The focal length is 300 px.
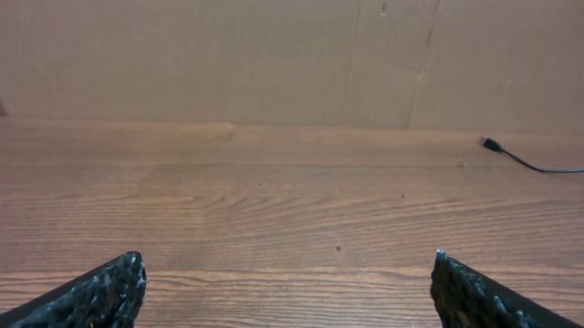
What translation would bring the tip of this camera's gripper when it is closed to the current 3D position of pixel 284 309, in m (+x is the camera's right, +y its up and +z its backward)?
(-0.007, -0.096, -0.169)

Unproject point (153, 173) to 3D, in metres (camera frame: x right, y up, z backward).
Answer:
(-0.207, -0.013, -0.438)

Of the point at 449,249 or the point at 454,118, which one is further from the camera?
the point at 454,118

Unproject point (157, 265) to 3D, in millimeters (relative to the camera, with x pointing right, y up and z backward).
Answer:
(-136, -101, -296)

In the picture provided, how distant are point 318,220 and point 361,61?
35.5 cm

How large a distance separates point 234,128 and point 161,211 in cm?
26.4

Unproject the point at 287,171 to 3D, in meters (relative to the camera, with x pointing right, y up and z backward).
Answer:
(-0.008, -0.011, -0.464)

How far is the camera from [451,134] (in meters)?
0.630

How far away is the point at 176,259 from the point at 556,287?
39.0cm

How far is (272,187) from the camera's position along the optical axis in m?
0.425

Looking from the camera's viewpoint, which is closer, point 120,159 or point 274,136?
point 120,159

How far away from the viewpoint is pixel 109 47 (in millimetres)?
538

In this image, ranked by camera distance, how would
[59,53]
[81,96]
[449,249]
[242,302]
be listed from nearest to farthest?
[242,302] → [449,249] → [59,53] → [81,96]

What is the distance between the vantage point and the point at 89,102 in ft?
1.912

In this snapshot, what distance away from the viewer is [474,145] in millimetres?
590

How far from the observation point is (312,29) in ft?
1.781

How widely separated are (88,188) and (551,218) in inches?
24.77

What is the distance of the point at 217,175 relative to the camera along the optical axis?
0.443 meters

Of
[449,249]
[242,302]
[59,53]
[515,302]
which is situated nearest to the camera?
[515,302]

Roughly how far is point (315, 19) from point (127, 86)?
380 mm

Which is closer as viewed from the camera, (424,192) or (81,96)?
(424,192)

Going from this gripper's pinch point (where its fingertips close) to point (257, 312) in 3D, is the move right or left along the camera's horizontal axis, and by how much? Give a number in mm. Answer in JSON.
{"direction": "left", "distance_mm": 30}

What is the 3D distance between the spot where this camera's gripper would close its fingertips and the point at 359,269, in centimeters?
23.5

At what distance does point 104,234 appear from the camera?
328 millimetres

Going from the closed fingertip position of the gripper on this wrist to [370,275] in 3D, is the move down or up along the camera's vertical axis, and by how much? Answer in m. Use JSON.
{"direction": "down", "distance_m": 0.079}

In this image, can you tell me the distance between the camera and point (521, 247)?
34.7 cm

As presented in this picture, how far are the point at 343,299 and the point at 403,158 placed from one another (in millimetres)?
318
